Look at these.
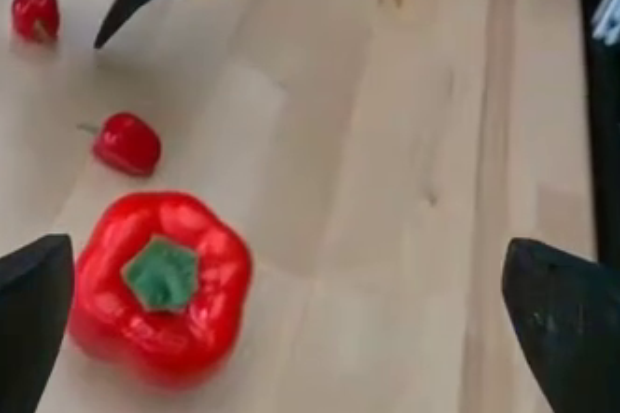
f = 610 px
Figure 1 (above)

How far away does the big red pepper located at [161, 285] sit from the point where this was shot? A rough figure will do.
229 mm
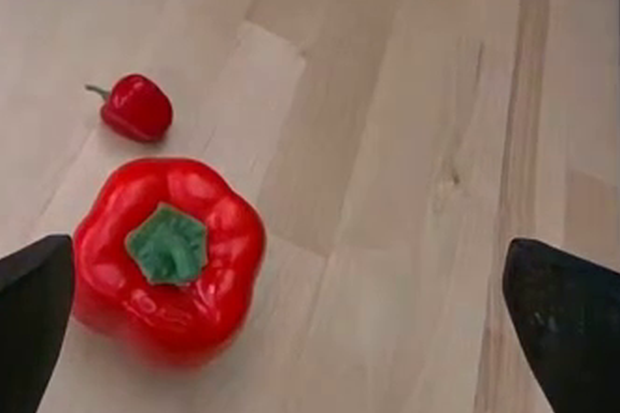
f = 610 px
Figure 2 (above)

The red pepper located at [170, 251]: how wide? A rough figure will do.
66 mm
